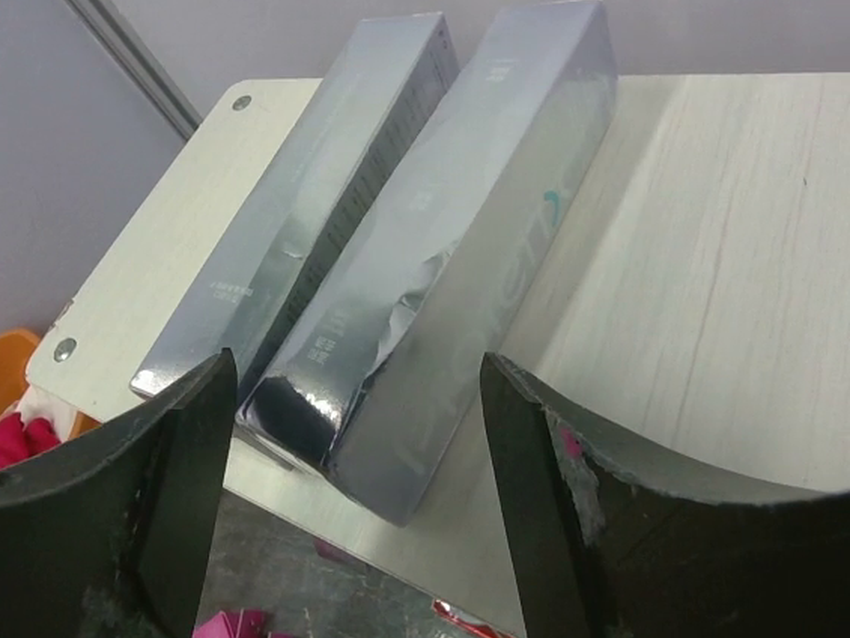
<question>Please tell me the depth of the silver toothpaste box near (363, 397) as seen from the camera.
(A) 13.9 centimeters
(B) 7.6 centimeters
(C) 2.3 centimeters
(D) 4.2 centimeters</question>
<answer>(A)</answer>
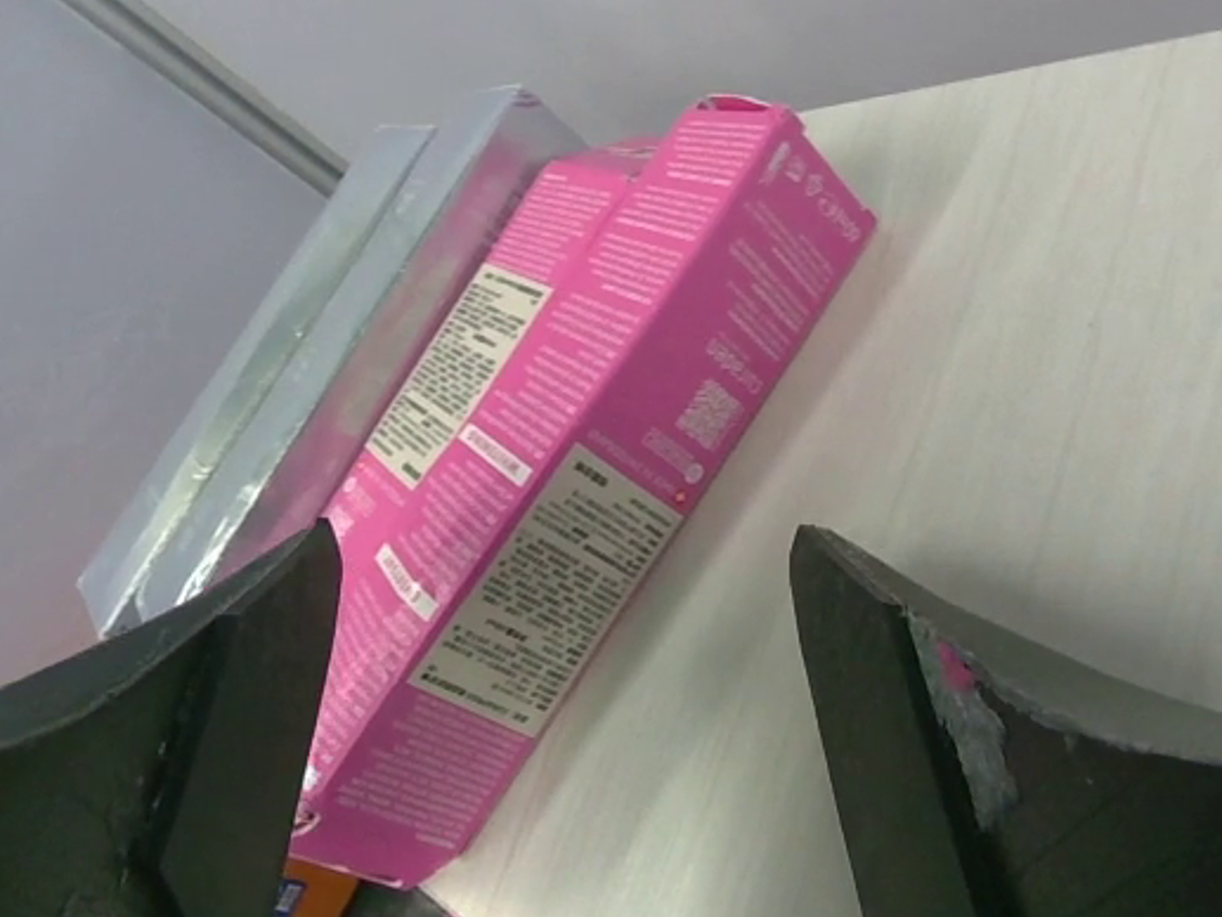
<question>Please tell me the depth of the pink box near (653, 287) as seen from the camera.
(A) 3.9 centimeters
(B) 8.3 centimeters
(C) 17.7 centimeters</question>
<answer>(C)</answer>
